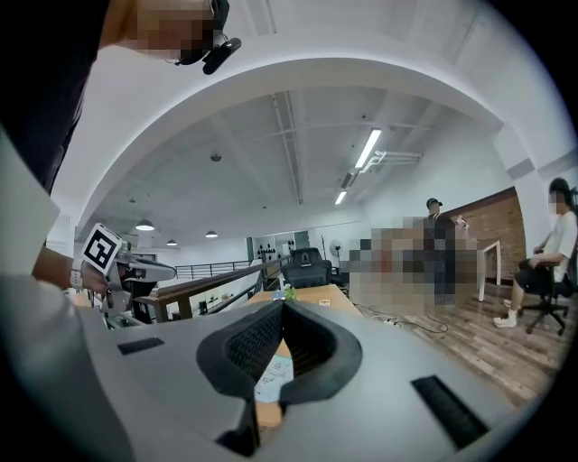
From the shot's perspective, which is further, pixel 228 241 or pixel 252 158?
pixel 228 241

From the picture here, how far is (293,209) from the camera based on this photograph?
242.55 inches

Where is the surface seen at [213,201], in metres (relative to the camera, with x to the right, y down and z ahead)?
(-2.672, -1.181, 4.626)

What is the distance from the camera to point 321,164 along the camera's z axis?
3499 mm

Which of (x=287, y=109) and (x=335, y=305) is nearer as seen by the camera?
(x=335, y=305)

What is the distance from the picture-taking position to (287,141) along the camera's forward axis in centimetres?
244.9

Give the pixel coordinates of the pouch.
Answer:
[272,378]

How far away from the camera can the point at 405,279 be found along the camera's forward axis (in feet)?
8.858

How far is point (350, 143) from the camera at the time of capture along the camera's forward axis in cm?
265.2

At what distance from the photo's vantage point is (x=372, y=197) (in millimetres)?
4579

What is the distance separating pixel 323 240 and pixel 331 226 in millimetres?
742

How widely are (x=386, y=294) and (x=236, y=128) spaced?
448.2cm

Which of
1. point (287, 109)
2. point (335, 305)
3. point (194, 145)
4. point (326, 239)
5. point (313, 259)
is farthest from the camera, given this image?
point (326, 239)

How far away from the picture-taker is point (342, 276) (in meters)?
2.575

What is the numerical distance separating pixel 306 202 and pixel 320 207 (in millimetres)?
669

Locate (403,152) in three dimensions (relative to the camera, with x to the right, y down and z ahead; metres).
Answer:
(2.483, -1.705, 2.083)

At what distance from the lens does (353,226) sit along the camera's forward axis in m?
5.560

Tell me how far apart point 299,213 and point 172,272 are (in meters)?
6.048
